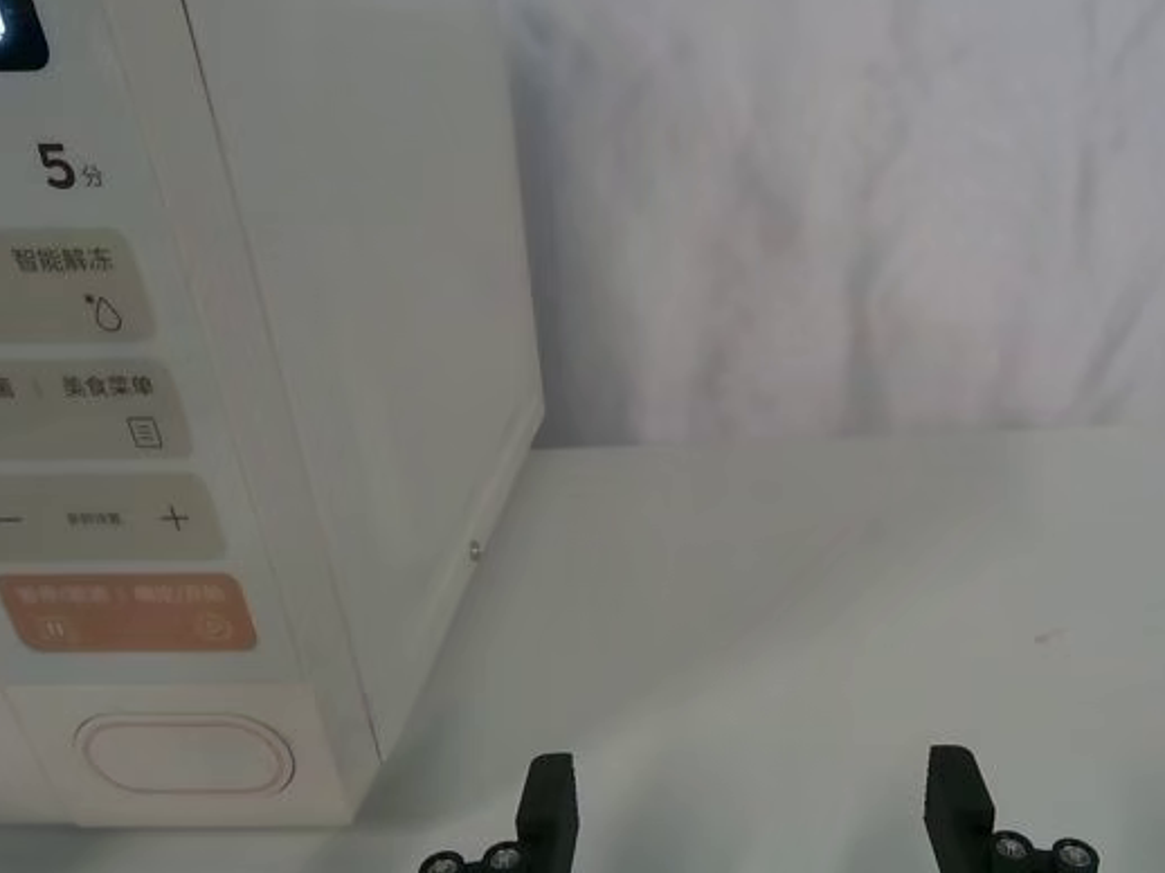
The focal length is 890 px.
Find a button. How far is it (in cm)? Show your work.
Location: (187, 754)
Opposite edges: (84, 754), (289, 754)
Span in the image = 289 - 84 = 205 px
True span ≈ 5.5 cm
Distance = focal length × true span / span in the image = 890 × 5.5 / 205 = 23.9 cm
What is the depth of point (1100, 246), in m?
0.517
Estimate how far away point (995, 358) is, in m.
0.545
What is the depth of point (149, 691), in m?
0.227
